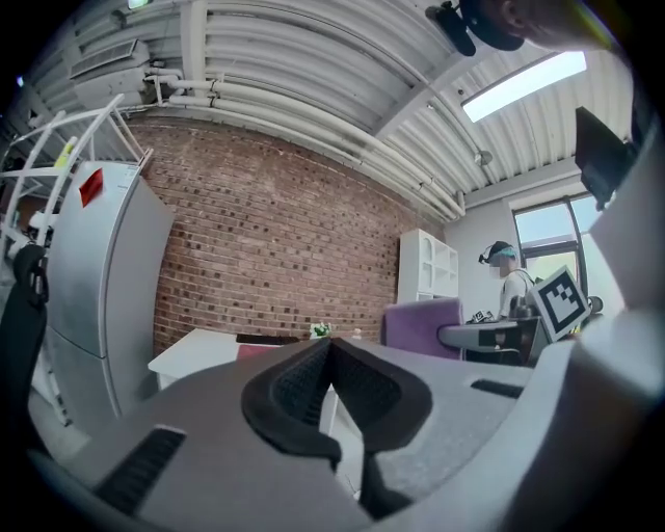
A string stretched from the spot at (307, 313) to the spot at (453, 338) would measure 1.172 m.
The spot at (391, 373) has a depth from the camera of 0.060 m.
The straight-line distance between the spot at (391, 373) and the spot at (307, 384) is 0.048 m.
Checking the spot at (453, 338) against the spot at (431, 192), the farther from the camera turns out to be the spot at (431, 192).
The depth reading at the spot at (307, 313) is 1.236 m.
